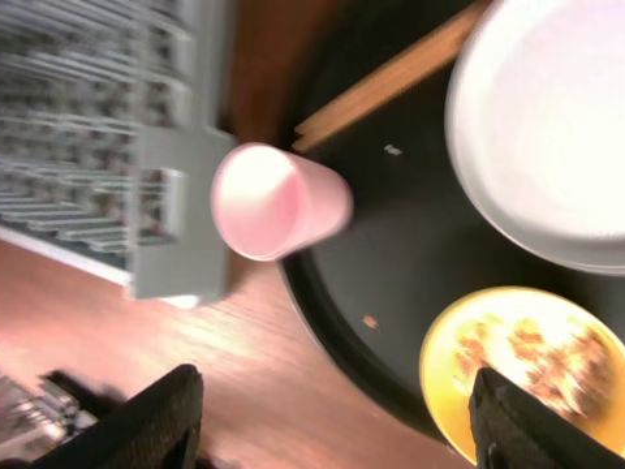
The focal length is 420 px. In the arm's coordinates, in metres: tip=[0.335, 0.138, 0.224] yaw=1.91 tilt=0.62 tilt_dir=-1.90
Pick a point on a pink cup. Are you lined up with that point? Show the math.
Pink cup: at (280, 202)
Going straight down, the gripper lands at: (495, 267)
Gap right in the image ≈ -0.157 m
Gap up in the image ≈ 0.044 m
Image right, in the arm's axes = (cos(yaw), sin(yaw)) = (cos(1.91), sin(1.91)) = (-0.333, 0.943)
Image up, in the arm's axes = (-sin(yaw), cos(yaw)) = (-0.943, -0.333)
Move = gap right × image right + gap up × image up = -0.157 × (-0.333, 0.943) + 0.044 × (-0.943, -0.333) = (0.011, -0.163) m
Target = tip + move = (0.335, 0.138) + (0.011, -0.163) = (0.346, -0.025) m
Distance to move = √(0.011² + (-0.163)²) = 0.163 m
Lined up (within 0.02 m)? 0.163 ≥ 0.02, so no
